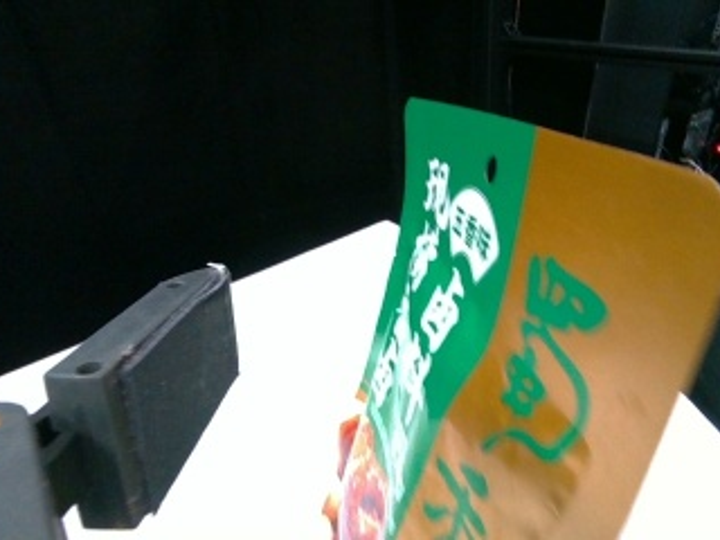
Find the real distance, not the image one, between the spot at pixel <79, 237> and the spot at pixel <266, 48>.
559 millimetres or so.
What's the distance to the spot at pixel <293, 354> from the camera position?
Around 407 millimetres.
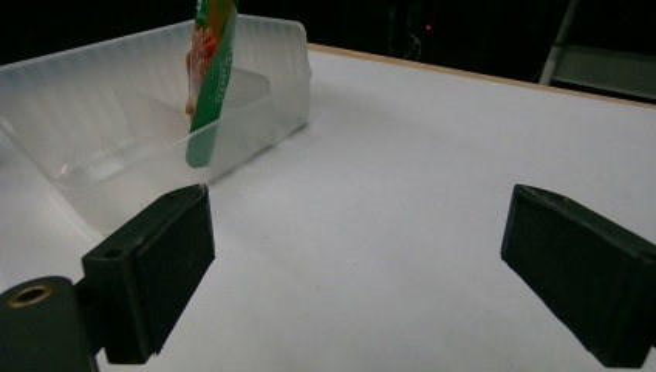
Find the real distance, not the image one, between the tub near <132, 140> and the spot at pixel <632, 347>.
379 millimetres or so.
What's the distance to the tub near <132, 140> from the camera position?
Around 335 millimetres.
